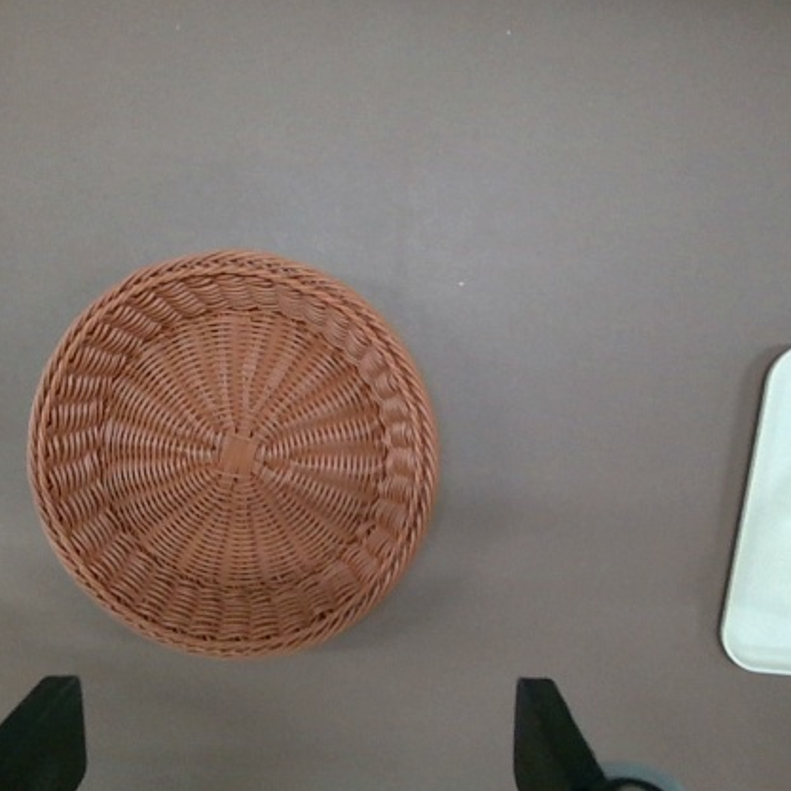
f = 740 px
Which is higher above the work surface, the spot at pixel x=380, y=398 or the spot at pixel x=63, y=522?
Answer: The spot at pixel x=63, y=522.
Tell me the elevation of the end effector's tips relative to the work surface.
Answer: 0.418 m.
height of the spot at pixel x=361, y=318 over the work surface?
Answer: 0.054 m.
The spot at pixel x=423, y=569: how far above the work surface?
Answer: 0.000 m.
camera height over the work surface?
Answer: 0.573 m.
